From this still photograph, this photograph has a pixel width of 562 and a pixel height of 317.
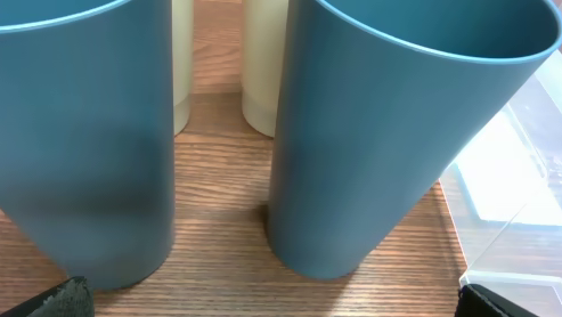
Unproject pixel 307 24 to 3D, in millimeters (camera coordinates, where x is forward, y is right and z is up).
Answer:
(115, 8, 41)

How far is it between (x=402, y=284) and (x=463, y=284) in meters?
0.04

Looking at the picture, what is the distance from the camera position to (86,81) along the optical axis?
0.10 m

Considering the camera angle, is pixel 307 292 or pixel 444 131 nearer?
pixel 444 131

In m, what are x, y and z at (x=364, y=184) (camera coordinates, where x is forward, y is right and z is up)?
(0.142, 0.032, -0.010)

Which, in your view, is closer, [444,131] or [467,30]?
[444,131]

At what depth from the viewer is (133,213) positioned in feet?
0.52

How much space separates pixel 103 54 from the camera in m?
0.10

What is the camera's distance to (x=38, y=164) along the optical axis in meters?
0.11

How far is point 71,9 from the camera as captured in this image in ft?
0.51

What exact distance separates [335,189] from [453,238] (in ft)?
0.50

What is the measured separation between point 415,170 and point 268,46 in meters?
0.14

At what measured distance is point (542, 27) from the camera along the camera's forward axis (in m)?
0.13

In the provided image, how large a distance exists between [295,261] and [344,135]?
0.11 m

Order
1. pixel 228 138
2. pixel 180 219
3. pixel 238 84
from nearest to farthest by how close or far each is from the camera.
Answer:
pixel 180 219 → pixel 228 138 → pixel 238 84

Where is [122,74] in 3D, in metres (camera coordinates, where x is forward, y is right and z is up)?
(0.106, -0.046, 0.024)

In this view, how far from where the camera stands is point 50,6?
5.99 inches

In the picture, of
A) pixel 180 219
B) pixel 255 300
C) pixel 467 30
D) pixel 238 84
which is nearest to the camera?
pixel 467 30

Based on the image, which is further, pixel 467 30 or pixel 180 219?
pixel 180 219

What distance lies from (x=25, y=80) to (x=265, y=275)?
16.9 centimetres

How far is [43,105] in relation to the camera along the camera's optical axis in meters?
0.10

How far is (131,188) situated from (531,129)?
0.18 metres

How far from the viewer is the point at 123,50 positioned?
10.2 cm
